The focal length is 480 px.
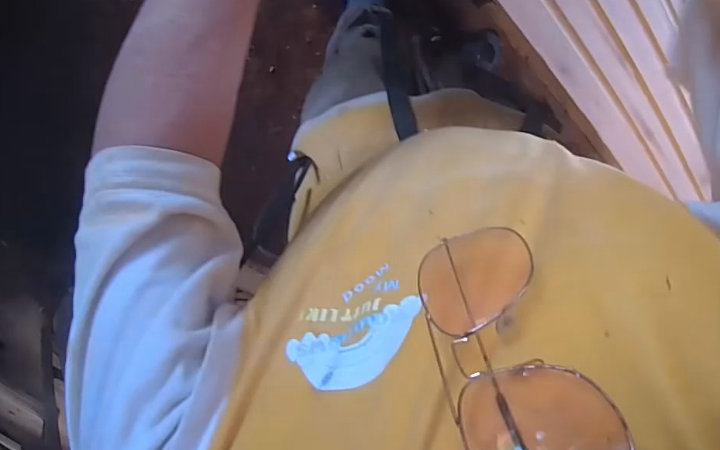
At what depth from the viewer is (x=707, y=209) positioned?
19.0 cm

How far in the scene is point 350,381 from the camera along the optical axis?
0.640ft

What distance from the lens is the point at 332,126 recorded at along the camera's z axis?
50.7 centimetres

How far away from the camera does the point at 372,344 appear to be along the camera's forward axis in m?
0.206

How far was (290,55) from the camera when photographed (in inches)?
46.62

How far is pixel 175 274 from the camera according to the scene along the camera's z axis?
0.244 meters

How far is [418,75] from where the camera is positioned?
0.643m
